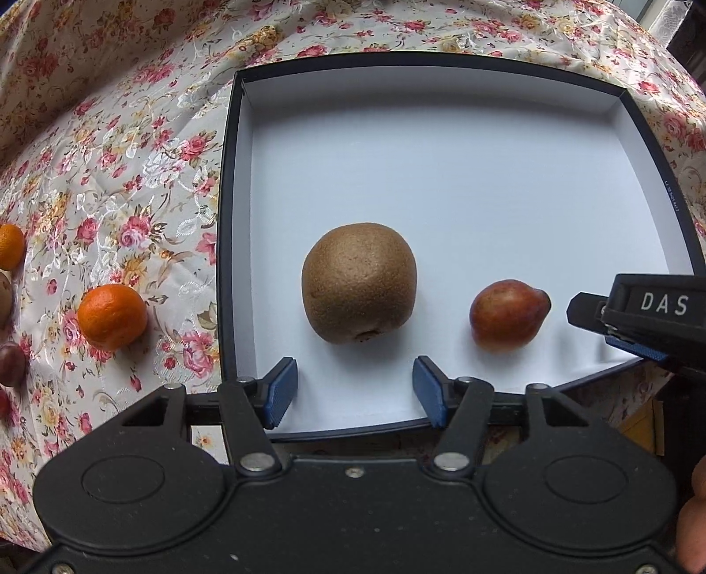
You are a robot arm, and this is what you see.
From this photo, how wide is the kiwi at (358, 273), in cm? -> 5 cm.
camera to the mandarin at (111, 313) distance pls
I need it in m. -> 0.13 m.
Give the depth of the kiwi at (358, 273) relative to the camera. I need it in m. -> 0.12 m.
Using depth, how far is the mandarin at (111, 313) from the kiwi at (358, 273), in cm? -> 13 cm.
